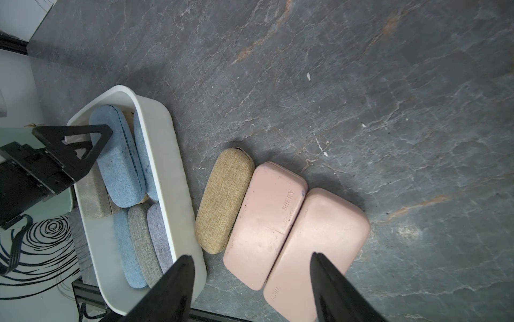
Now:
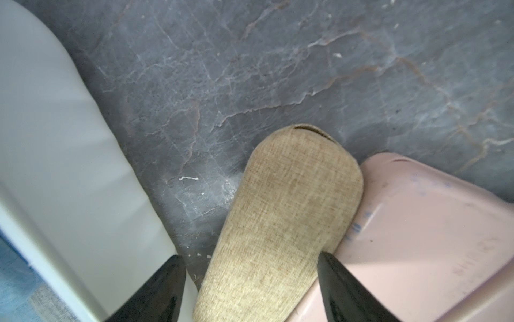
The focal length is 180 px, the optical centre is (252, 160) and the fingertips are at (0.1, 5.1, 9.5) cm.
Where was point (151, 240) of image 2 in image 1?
[182, 190]
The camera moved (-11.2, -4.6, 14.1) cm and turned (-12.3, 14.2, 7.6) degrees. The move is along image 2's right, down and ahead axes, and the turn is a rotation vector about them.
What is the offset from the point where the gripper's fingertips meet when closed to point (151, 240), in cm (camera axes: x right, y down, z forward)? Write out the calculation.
In image 1: (182, 190)
Lens distortion: small
Corrected for the turn = (182, 190) rotated by (12.3, -14.2, -7.6) degrees = (129, 166)
Disparity in y = 166 − 240 = -74 px
Pixels from centre = 166 − 160 = 6 px
Depth = (focal length × move down − pixels from centre × move ahead) ÷ disparity = (180 × (-4.6) − 6 × 14.1) ÷ (-74) = (-828 − 84.6) ÷ (-74) = -912.6 ÷ (-74) = 12.3 cm
Right of the camera ≈ -6.9 cm
Down from the camera ≈ 5.1 cm
From the fingertips = (right, down, depth) − fingertips = (-6.9, 5.1, 12.3) − (0.1, 5.1, 9.5) = (-7.0, 0.0, 2.8) cm
Would the fingertips close on that exact spot? no
